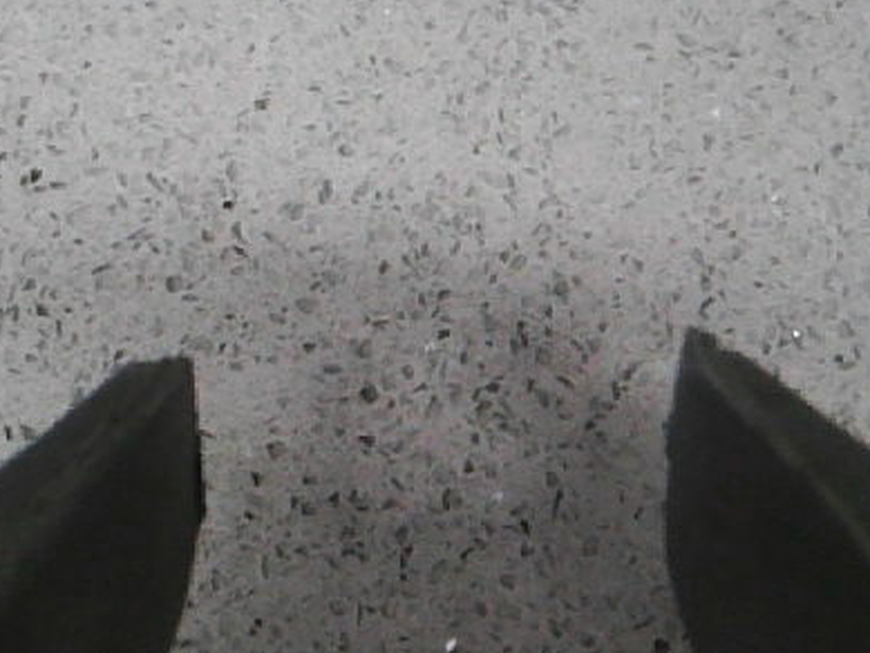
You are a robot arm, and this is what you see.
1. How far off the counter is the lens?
roughly 181 mm
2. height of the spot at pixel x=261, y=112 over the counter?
roughly 0 mm
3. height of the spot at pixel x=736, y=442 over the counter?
roughly 81 mm
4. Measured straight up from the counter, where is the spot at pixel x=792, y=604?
roughly 90 mm
